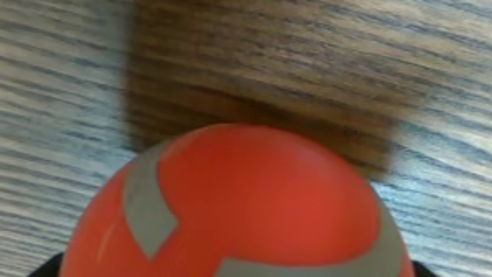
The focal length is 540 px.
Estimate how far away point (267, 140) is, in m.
0.084
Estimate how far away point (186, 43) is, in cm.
9.8
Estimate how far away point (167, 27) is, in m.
0.096
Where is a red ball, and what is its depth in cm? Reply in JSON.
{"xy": [236, 272], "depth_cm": 6.5}
